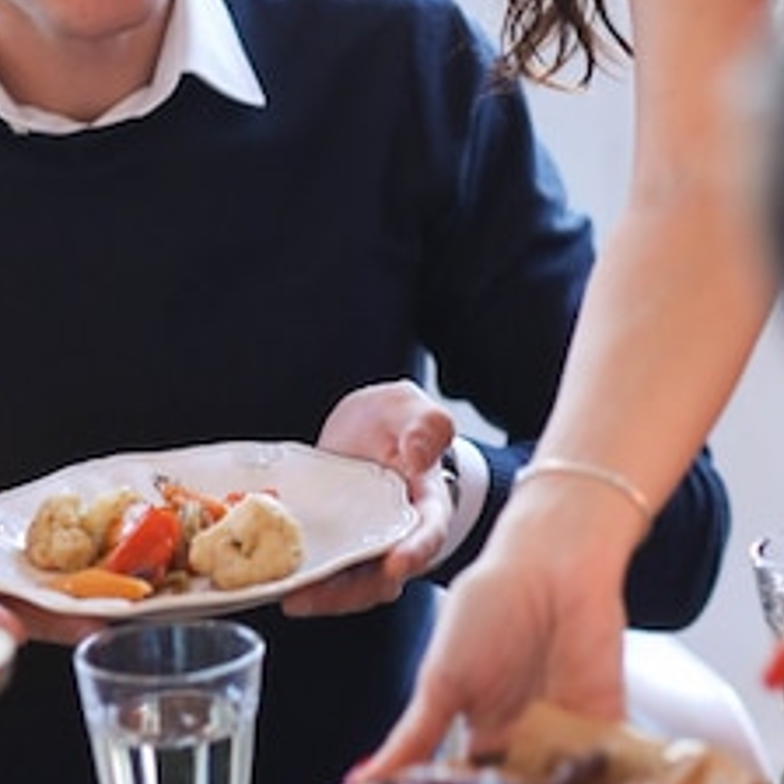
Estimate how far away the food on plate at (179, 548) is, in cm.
191.3
